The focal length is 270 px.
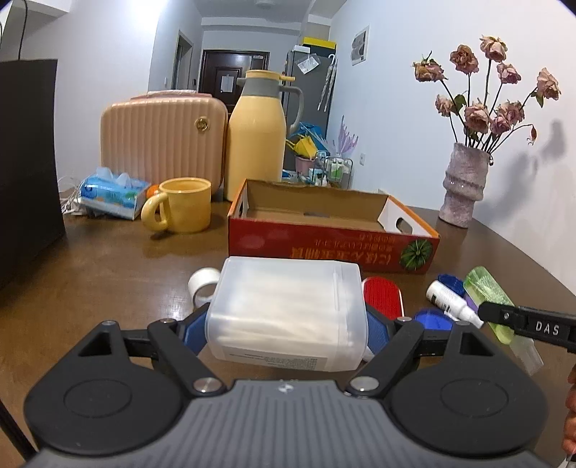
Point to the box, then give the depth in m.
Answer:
[331,238], 0.362 m

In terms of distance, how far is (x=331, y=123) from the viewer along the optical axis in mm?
2746

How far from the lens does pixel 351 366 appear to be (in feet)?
0.38

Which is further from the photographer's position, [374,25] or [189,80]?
[189,80]

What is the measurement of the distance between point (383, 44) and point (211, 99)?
1.73 metres

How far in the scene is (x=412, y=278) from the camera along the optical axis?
0.39m

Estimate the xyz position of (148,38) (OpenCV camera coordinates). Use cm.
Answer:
(-138.3, -201.6, 185.0)

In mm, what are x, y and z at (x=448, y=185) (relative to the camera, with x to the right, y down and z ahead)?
(468, -161, 671)

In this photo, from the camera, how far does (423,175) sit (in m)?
1.21

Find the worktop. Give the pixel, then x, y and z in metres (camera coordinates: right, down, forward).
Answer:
[108, 274], at (-0.244, 0.046, 0.308)

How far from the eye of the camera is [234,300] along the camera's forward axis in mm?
126

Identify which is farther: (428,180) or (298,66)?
(298,66)

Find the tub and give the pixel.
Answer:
(284, 313)

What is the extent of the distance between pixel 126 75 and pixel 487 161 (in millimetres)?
2980

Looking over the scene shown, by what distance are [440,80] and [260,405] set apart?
68.8cm

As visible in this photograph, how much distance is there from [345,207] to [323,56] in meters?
2.91

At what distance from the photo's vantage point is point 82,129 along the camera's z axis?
6.965 feet

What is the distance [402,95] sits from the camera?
134.4cm

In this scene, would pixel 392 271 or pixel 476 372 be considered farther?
pixel 392 271

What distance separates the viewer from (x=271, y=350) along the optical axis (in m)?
0.11
